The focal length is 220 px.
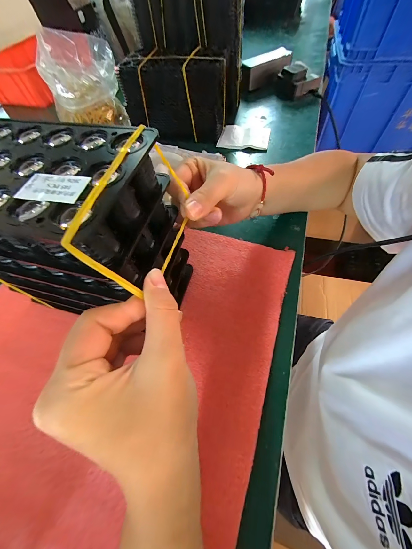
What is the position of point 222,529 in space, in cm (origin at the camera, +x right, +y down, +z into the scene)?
(1.2, 18.7, 15.8)

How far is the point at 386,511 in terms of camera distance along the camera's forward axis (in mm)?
154

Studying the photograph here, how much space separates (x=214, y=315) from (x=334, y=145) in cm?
83.4

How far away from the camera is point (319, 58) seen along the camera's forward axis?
0.60 metres

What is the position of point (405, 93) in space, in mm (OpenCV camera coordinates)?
(570, -517, 614)

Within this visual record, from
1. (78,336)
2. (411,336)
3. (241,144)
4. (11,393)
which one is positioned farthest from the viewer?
(241,144)

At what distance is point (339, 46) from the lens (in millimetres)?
653

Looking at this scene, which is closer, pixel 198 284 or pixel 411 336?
pixel 411 336

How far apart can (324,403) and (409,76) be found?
2.839 ft

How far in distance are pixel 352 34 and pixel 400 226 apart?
761 mm

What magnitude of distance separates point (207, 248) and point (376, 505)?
28.4 centimetres

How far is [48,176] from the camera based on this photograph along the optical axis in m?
0.13

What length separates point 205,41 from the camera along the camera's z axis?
40.5 cm

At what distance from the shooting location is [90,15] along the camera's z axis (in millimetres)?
628

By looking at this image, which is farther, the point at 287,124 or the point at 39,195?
the point at 287,124

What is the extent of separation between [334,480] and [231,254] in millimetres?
262

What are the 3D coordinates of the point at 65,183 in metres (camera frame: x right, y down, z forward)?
(-0.080, -0.052, 0.124)

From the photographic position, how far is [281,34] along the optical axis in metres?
0.71

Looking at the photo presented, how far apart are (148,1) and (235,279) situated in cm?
50.2

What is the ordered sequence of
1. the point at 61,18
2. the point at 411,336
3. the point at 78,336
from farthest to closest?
the point at 61,18
the point at 411,336
the point at 78,336

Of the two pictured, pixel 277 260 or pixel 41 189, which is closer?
pixel 41 189

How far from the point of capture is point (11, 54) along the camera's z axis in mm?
583

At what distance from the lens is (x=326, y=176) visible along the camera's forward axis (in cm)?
29.6
